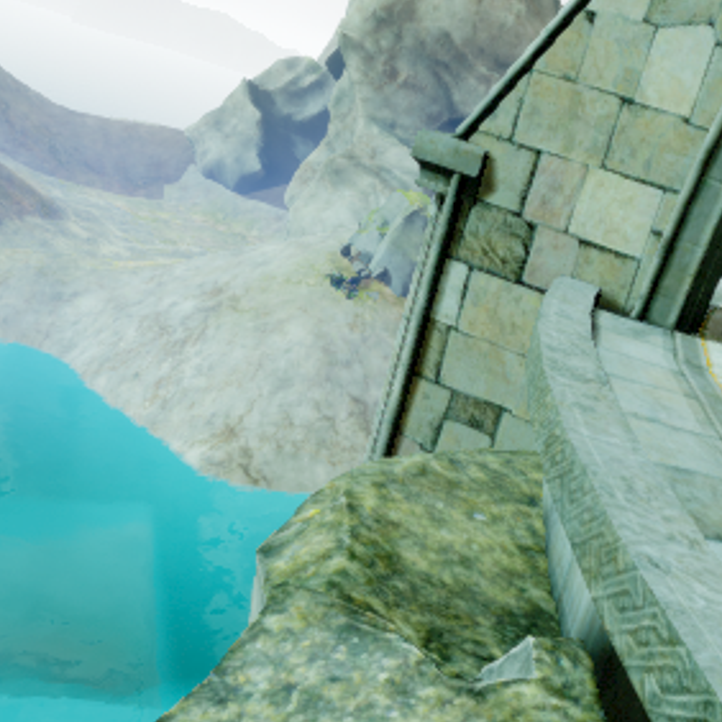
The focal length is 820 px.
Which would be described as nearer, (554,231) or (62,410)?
(554,231)

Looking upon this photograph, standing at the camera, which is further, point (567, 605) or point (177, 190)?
point (177, 190)

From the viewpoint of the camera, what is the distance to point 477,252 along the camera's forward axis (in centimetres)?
510

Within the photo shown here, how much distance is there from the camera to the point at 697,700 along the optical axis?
137cm

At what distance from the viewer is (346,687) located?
2368 mm

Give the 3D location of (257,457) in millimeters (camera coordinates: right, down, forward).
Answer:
(-3778, 3758, 33434)

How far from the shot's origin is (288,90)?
2602 inches

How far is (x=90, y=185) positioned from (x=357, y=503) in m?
63.2

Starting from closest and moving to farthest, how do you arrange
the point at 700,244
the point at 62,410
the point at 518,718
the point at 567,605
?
1. the point at 518,718
2. the point at 567,605
3. the point at 700,244
4. the point at 62,410

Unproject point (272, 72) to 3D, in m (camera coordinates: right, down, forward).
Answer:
(-6.50, -23.09, 67.99)

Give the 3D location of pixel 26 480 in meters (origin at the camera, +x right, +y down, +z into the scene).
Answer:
(-12.37, 4.55, 34.29)

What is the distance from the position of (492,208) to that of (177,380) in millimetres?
32479

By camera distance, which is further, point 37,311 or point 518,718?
point 37,311

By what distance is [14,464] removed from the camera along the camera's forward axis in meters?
35.4

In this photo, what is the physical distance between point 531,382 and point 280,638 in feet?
4.27

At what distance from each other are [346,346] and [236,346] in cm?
464

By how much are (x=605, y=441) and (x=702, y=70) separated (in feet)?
9.61

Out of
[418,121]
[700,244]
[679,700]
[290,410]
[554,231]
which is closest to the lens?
[679,700]

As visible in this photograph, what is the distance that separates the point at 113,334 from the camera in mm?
39532

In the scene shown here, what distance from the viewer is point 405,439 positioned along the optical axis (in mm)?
5589

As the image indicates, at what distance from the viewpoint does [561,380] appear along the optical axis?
281 centimetres

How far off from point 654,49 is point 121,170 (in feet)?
215

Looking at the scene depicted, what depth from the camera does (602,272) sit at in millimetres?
4748
